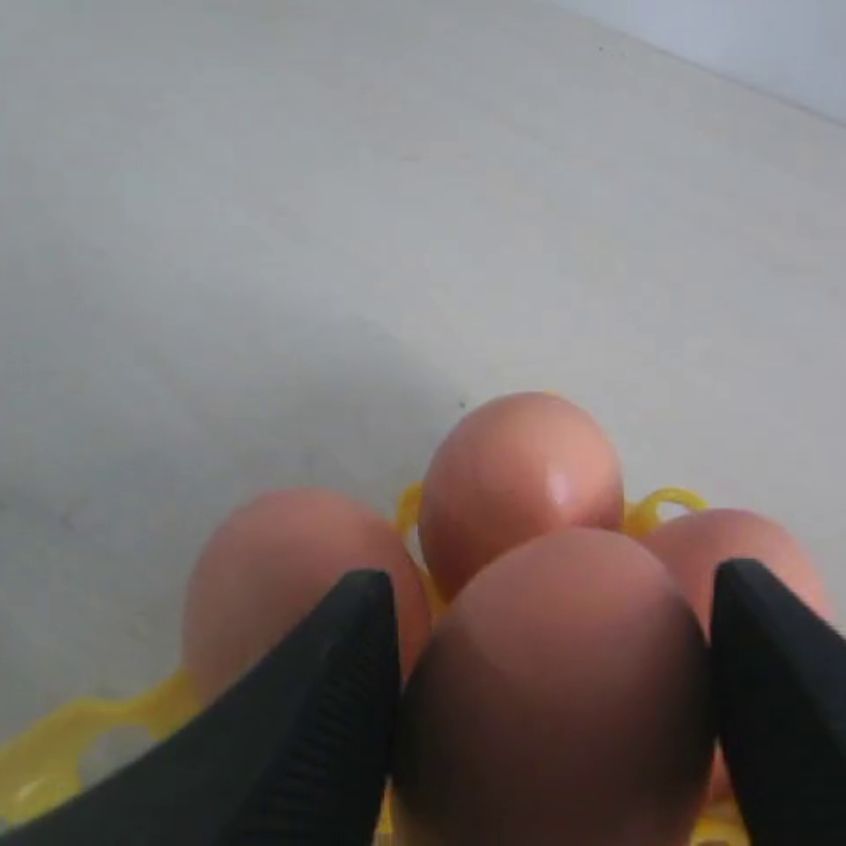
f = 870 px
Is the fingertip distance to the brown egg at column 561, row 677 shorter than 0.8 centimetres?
no
